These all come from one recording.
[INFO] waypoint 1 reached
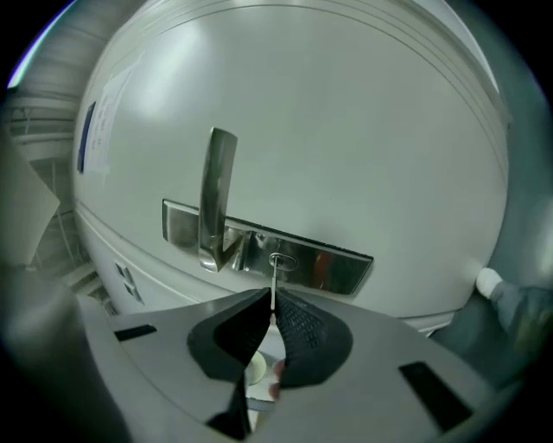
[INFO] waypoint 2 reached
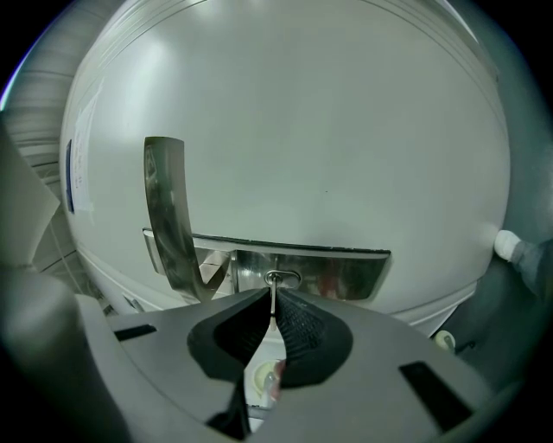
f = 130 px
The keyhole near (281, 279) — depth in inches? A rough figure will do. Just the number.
5

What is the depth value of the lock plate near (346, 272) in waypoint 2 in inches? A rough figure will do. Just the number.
5

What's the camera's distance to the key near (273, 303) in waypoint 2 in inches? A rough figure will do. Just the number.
4

